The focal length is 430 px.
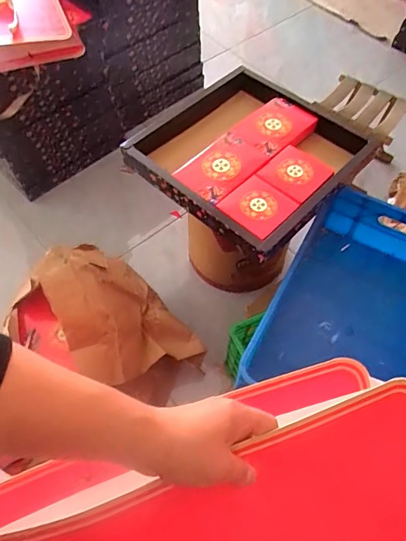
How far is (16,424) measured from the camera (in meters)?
0.272

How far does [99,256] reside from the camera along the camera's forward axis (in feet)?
3.787

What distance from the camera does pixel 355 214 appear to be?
1071 millimetres

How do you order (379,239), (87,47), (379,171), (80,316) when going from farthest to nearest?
(379,171)
(87,47)
(379,239)
(80,316)

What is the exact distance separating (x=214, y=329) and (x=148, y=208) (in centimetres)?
58.9

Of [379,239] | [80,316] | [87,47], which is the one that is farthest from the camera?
[87,47]

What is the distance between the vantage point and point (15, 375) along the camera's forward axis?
0.878 ft

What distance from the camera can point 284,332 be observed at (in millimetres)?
1026

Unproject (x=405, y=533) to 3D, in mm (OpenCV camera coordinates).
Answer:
(194, 253, 416)

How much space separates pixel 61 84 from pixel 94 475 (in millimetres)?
1239

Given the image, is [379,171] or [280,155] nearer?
[280,155]

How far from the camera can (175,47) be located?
169.5cm

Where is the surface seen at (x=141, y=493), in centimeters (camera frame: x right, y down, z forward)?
(-4.8, 17.3, 33.5)

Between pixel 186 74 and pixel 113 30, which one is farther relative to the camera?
pixel 186 74

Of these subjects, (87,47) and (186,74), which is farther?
(186,74)

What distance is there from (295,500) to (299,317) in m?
0.657

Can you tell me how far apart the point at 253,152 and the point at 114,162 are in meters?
0.804

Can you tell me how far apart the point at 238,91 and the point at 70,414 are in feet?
3.703

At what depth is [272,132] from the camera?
106.7 cm

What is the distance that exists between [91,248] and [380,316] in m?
0.757

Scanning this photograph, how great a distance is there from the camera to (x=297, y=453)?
374mm

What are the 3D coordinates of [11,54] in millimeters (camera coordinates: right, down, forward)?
(-492, -554, 1110)

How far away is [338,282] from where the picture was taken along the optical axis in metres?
1.053
